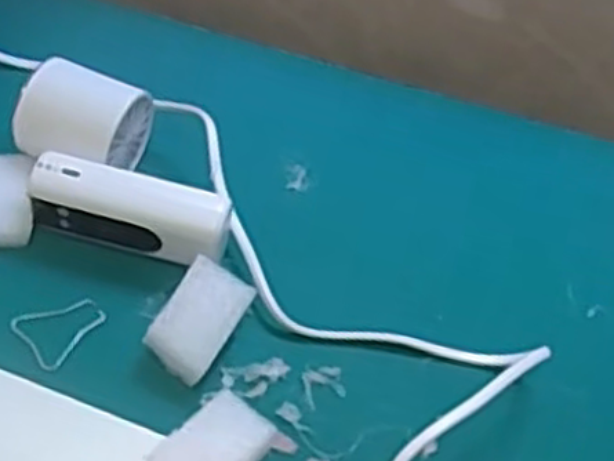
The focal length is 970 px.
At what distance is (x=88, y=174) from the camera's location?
463 mm

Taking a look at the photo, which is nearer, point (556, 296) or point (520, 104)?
point (556, 296)

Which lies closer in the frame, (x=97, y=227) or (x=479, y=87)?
(x=97, y=227)

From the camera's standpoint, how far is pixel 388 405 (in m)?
0.447

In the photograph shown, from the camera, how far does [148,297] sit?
464mm

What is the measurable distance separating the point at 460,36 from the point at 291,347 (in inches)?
13.51

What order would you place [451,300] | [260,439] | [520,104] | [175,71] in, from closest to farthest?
[260,439] → [451,300] → [175,71] → [520,104]

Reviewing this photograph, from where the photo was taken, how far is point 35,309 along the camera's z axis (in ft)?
1.486

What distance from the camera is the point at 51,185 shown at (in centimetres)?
45.9

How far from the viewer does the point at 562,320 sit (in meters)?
0.498

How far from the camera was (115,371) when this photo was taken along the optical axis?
1.429 feet

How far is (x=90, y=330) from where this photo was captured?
1.471 feet

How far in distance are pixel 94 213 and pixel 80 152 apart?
0.032 metres

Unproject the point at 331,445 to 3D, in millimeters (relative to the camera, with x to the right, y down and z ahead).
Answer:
(11, 93, 428)

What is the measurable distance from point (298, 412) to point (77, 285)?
123 mm

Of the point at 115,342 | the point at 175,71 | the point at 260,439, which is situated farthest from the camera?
the point at 175,71

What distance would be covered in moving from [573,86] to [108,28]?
34.0cm

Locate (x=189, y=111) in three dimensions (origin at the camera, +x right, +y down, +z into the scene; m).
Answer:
(-0.062, -0.063, 0.506)

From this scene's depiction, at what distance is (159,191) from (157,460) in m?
0.140

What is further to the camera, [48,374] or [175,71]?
[175,71]

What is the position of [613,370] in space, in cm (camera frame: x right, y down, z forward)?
(14.8, 6.8, 48.1)

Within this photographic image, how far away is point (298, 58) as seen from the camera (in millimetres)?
752

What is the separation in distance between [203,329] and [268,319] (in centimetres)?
4.2
